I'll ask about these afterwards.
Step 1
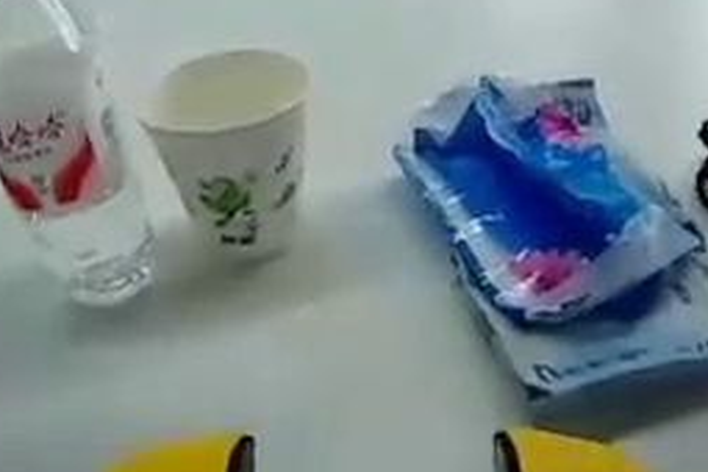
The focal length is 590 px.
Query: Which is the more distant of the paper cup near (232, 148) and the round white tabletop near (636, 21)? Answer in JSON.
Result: {"result": "round white tabletop"}
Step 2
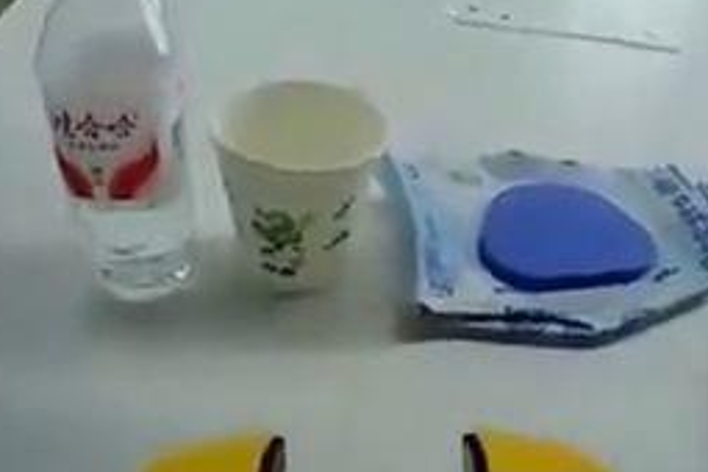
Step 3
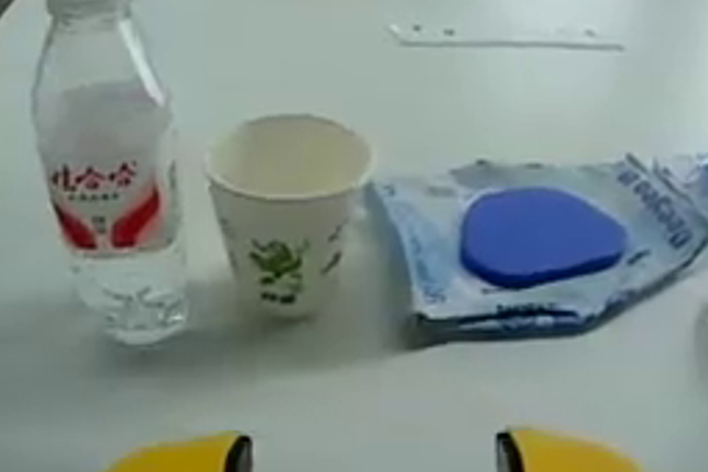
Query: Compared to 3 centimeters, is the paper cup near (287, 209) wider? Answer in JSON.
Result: {"result": true}
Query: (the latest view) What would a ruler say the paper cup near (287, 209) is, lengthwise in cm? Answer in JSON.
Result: {"result_cm": 9.0}
